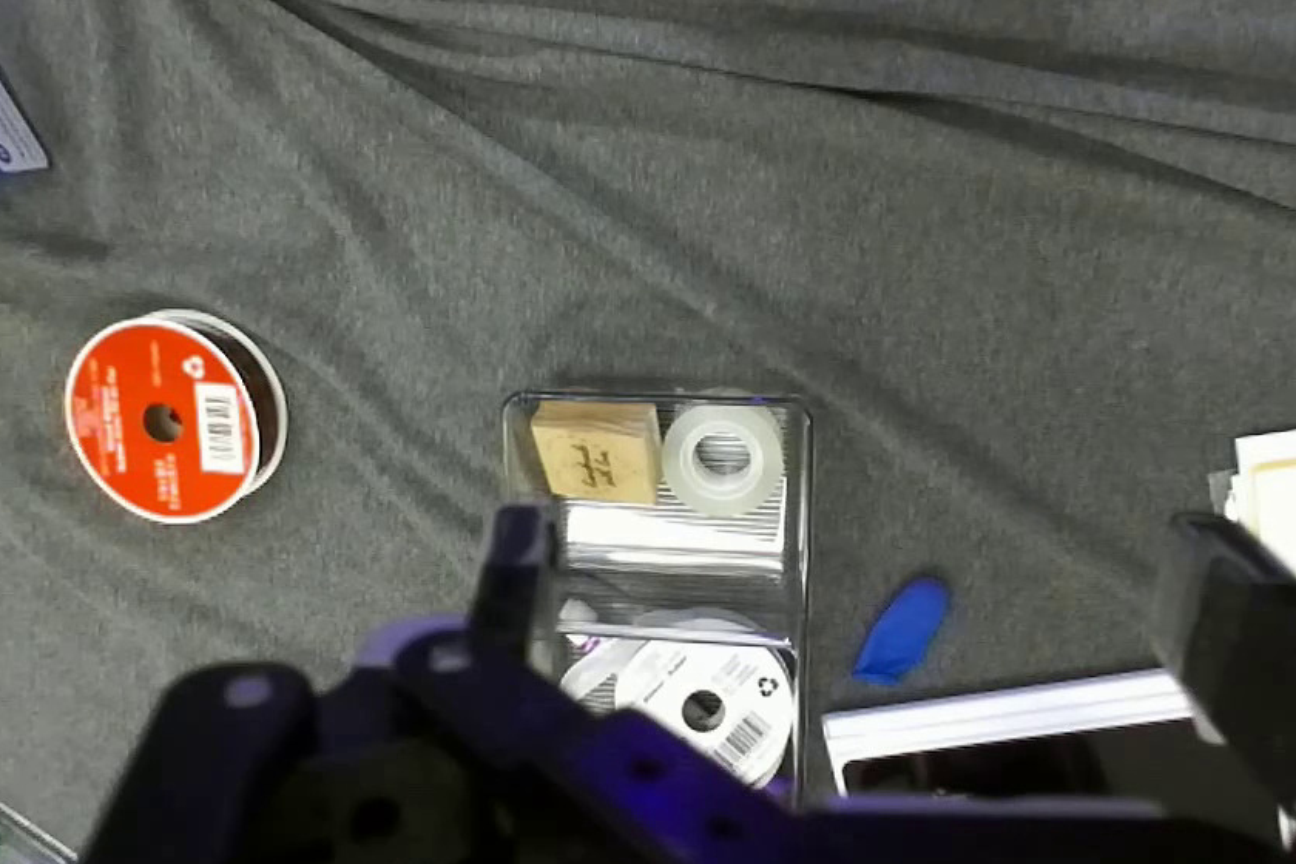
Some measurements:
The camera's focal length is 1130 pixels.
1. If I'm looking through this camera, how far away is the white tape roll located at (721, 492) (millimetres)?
511 mm
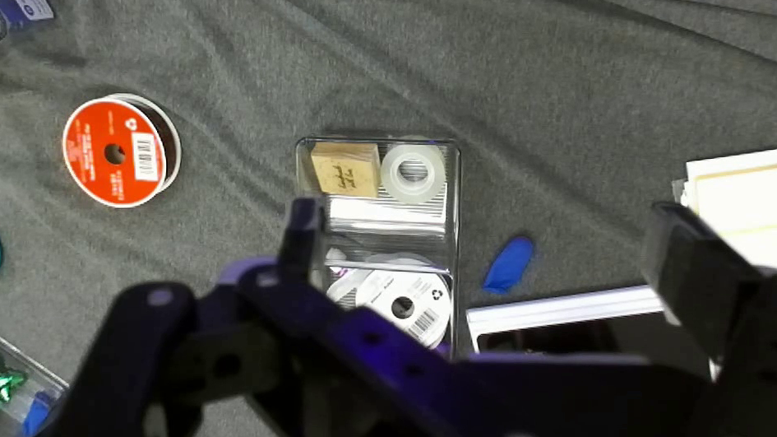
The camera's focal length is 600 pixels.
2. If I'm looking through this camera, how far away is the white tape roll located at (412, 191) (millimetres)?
511 mm
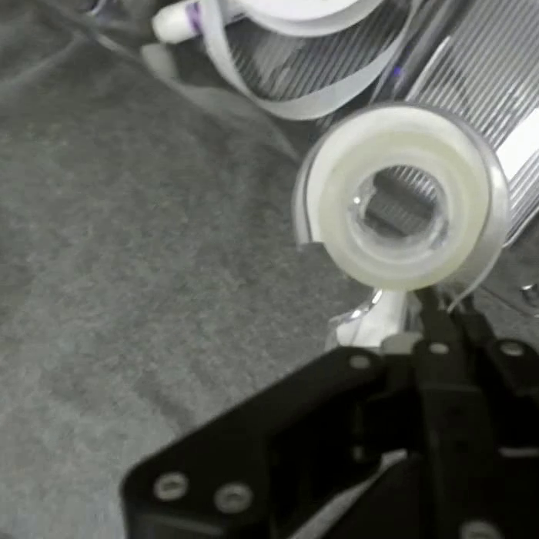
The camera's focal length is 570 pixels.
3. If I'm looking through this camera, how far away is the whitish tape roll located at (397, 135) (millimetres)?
158 mm
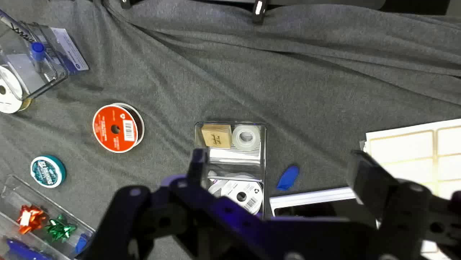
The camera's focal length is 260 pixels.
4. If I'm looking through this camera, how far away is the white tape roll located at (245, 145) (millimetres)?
511 mm
